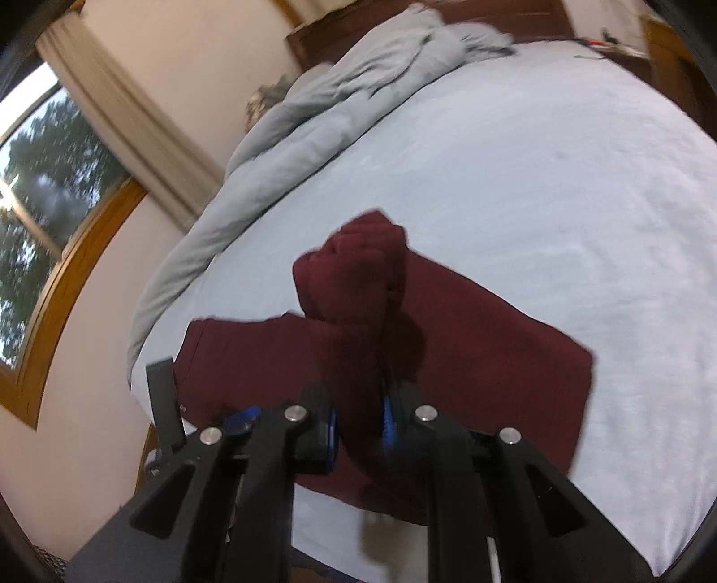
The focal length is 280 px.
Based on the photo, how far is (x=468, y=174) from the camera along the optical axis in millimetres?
441

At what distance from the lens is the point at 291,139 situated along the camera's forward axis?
824mm

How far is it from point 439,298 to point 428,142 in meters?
0.467

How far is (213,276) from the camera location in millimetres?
667

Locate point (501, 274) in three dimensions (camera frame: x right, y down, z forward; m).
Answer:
(0.172, -0.025, 0.301)

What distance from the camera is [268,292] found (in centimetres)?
51.1

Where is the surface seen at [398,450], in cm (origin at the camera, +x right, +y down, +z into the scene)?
(1.1, 4.5, 7.1)

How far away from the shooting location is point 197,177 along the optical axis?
119.0 centimetres

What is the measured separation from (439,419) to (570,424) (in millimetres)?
192

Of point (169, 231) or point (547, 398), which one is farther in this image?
point (169, 231)

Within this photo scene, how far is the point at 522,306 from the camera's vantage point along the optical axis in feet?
0.869

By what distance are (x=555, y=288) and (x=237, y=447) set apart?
318 mm

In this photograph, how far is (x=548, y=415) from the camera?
17.9 centimetres

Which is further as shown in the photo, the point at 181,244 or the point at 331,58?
the point at 331,58

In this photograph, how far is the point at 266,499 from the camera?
0.047 m

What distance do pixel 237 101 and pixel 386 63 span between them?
48.49 inches
